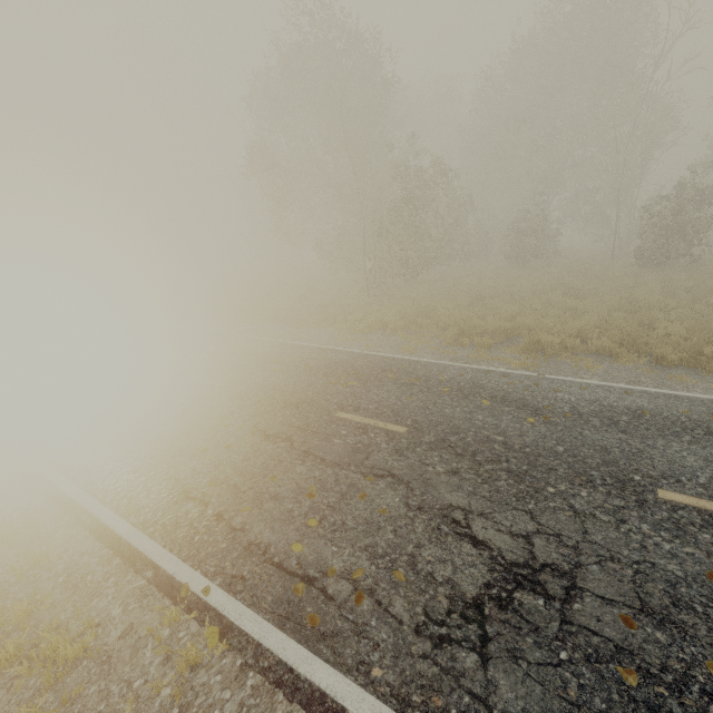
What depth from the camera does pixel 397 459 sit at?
561cm

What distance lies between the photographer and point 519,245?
2330 centimetres

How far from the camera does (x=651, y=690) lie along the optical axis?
2771 mm

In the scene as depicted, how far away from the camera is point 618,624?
3.20m

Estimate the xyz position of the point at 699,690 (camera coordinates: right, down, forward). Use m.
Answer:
(2.64, 2.57, 2.74)

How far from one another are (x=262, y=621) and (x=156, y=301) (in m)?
22.0

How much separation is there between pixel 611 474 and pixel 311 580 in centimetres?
421

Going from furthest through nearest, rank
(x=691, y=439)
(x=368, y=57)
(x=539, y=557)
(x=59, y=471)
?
(x=368, y=57), (x=59, y=471), (x=691, y=439), (x=539, y=557)

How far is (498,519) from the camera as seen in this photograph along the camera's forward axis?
4.37 m

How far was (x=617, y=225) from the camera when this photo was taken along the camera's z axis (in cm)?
2306

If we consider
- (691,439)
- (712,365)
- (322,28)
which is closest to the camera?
(691,439)

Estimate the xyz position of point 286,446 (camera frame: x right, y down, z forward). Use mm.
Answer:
(-1215, 1565, 6223)

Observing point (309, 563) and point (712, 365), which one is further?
point (712, 365)

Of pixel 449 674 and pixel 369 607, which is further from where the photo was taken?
pixel 369 607

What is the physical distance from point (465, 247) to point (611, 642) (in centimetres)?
2444

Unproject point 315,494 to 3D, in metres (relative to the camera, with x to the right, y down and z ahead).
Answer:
(-0.58, 1.96, 5.09)

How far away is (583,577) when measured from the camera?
3.62 meters

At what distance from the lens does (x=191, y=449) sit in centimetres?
643

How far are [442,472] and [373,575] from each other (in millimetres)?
1862

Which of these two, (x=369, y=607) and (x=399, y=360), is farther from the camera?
(x=399, y=360)

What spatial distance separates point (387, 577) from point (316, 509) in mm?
1344

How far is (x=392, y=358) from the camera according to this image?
33.0 ft
